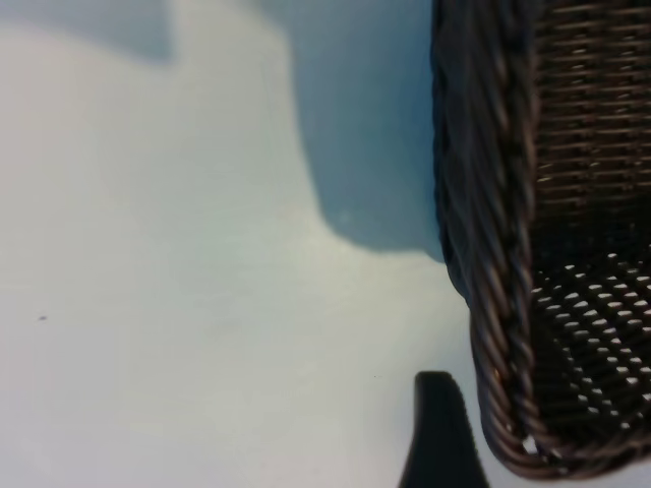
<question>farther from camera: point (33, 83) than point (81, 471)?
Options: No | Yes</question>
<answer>No</answer>
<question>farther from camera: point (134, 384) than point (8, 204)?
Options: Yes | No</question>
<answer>Yes</answer>
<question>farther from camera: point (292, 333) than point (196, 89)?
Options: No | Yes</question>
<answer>Yes</answer>
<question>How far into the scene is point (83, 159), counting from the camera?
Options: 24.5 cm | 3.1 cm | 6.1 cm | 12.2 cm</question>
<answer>24.5 cm</answer>
